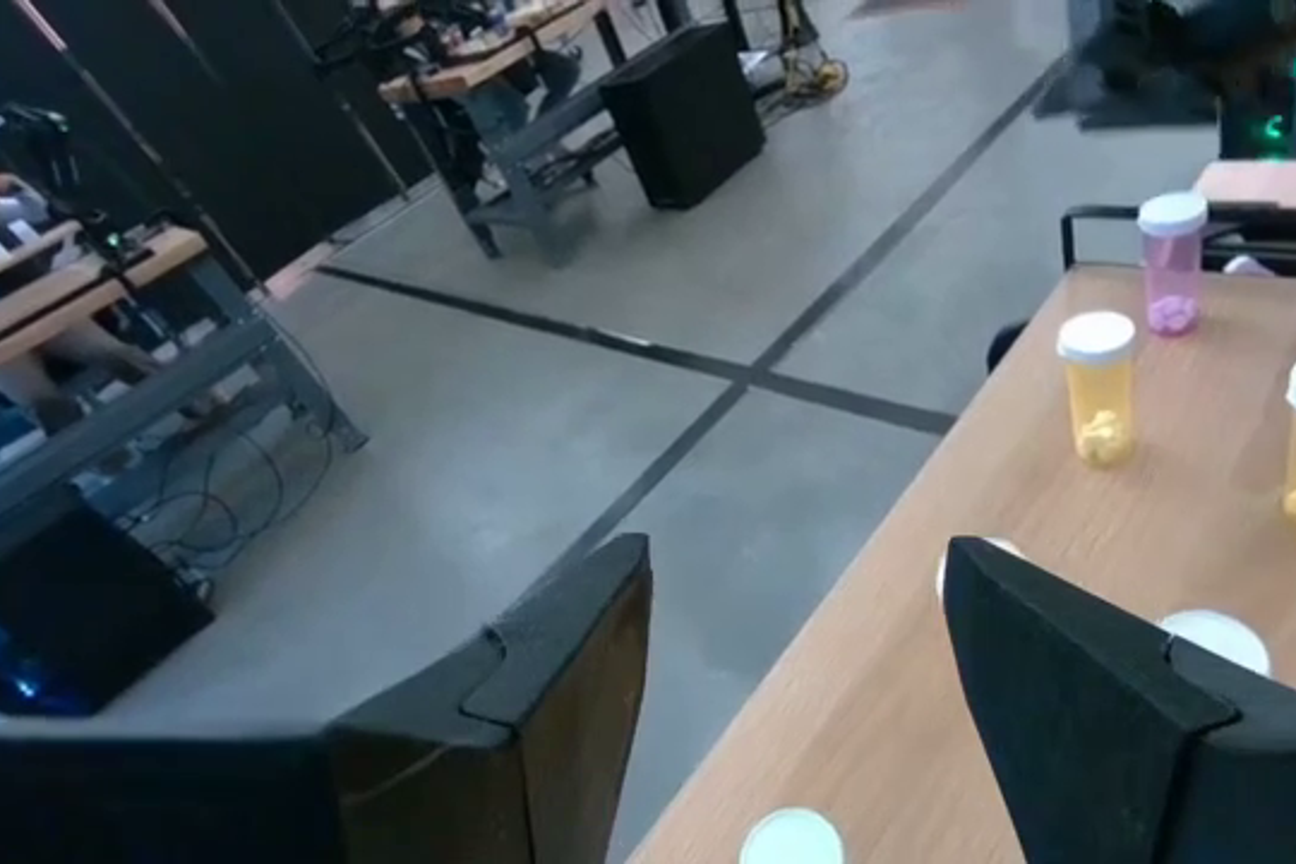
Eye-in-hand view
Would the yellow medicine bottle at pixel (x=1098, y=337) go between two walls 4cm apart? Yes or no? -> yes
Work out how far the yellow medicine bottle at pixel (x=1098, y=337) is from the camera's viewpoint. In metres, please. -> 0.288m
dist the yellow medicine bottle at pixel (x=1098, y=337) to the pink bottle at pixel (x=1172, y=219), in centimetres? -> 8.7cm
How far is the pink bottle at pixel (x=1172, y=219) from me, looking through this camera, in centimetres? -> 33.0cm
